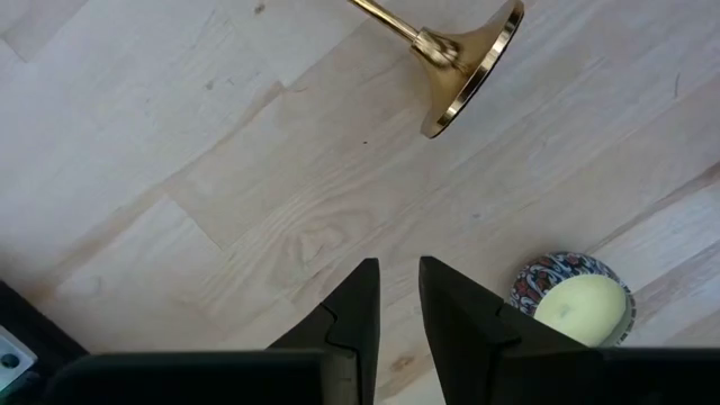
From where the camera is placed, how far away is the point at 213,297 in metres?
0.234

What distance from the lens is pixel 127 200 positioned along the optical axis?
0.215 metres

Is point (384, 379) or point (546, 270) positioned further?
point (384, 379)

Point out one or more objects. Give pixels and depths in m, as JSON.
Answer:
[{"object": "patterned tin", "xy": [574, 303], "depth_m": 0.203}]

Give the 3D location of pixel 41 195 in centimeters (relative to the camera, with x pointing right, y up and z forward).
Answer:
(-19.1, 0.7, 21.3)

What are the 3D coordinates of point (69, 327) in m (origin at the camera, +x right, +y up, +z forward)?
(-0.195, -0.080, 0.239)

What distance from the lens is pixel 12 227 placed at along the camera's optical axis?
0.718 feet

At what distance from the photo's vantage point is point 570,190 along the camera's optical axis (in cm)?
21.7

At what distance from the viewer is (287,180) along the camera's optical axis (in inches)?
8.38

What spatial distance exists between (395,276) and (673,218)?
0.175 m

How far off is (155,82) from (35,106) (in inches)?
2.73

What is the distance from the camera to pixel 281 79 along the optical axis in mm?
197

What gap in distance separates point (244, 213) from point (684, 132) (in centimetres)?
26.1

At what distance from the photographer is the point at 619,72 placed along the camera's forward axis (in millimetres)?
198

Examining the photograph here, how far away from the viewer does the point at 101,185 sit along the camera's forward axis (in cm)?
21.2

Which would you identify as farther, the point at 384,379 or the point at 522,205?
the point at 384,379

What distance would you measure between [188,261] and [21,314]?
109 mm

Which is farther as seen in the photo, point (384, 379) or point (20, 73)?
point (384, 379)
